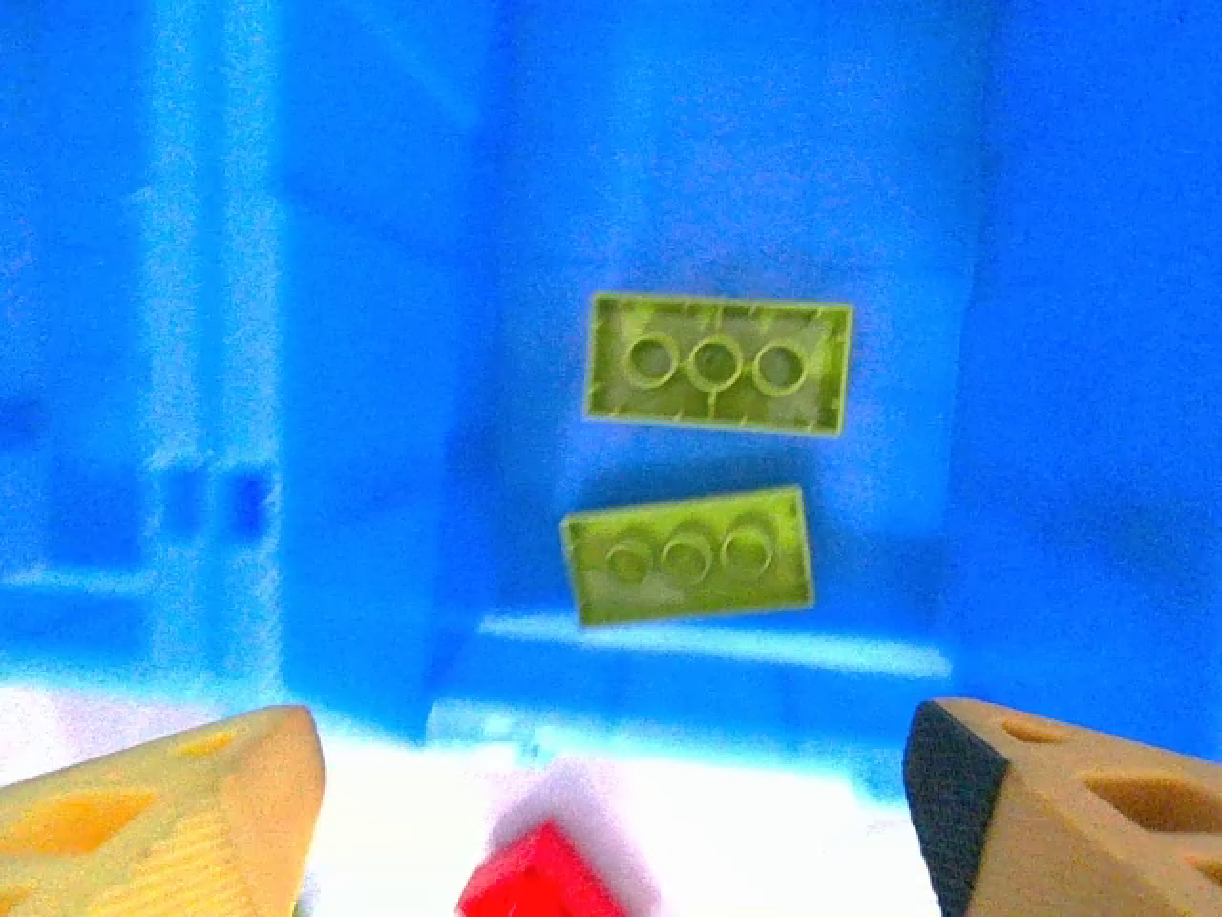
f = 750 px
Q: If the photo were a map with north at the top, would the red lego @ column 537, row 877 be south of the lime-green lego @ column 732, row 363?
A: yes
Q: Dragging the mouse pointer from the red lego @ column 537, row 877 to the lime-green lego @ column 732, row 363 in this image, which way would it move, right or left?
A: right
